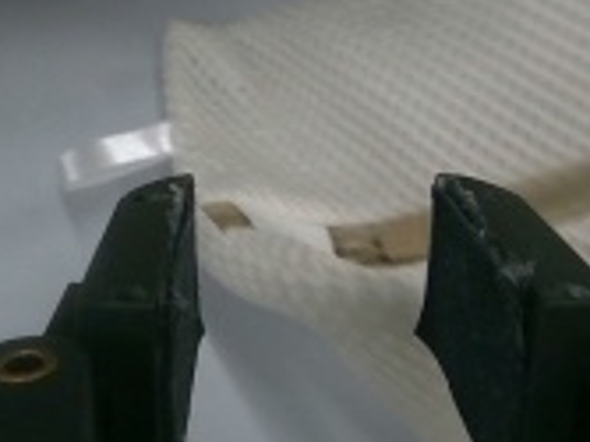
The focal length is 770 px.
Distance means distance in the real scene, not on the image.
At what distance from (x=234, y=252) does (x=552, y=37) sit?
10.5 centimetres

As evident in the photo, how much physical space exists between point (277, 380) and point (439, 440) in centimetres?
4.0

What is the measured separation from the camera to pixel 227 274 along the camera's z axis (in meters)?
0.183

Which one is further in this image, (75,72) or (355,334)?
(75,72)

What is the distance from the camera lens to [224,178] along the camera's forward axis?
0.206 metres

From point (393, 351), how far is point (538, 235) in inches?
3.40

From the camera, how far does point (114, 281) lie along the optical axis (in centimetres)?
7.7

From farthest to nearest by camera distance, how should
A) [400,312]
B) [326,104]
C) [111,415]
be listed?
1. [326,104]
2. [400,312]
3. [111,415]

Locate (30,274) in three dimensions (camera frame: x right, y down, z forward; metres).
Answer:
(-0.072, 0.014, 0.205)

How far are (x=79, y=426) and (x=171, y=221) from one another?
3.5 centimetres

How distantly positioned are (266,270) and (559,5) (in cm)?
11.2

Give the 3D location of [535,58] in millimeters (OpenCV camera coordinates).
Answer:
(64, -44, 208)

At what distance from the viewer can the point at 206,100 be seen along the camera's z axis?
223 mm

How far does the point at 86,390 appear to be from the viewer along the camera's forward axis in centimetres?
6.6

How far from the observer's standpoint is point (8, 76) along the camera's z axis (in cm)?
24.0

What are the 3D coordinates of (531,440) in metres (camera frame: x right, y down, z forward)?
(0.023, 0.022, 0.077)

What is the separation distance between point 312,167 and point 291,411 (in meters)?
0.064

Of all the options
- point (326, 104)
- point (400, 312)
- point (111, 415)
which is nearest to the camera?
point (111, 415)

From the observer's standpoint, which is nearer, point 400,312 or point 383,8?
point 400,312

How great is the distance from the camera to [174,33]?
9.26 inches

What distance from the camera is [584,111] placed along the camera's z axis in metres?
0.197

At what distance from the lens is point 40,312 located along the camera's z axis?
200mm

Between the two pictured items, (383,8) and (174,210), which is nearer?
(174,210)
